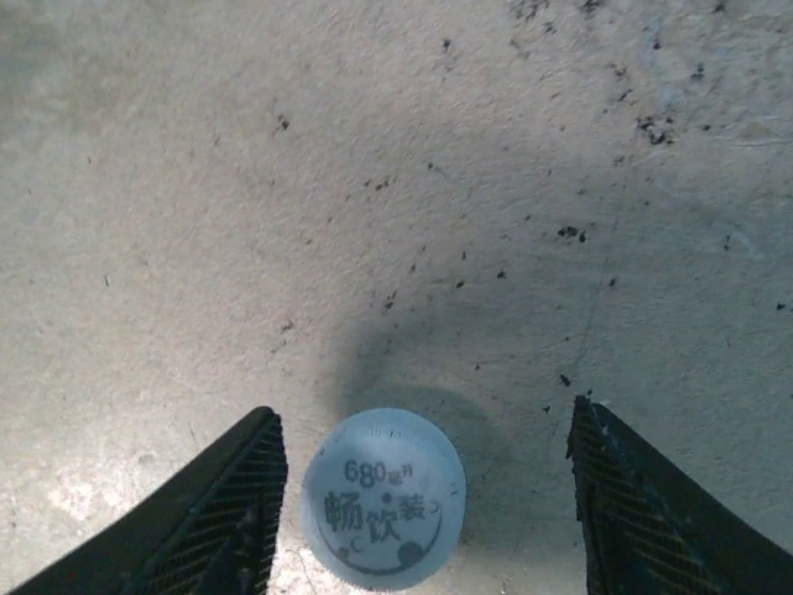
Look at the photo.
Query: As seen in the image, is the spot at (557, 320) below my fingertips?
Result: no
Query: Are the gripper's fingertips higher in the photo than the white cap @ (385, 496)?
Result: yes
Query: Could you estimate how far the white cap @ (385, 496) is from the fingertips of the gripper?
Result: 1.2 cm
